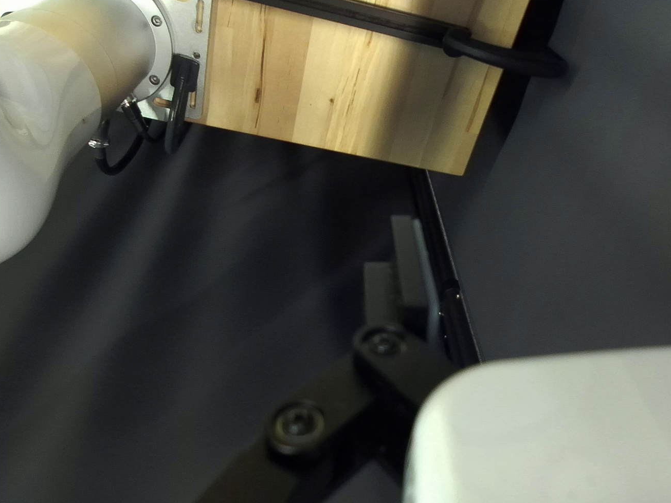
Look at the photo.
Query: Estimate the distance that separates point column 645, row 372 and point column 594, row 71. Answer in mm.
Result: 556 mm
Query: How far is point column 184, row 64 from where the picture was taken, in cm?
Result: 52.5 cm
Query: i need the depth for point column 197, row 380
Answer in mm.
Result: 693 mm
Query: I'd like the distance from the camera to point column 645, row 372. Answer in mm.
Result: 74 mm
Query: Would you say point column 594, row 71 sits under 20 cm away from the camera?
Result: nope
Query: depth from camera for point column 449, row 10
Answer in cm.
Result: 50.2 cm
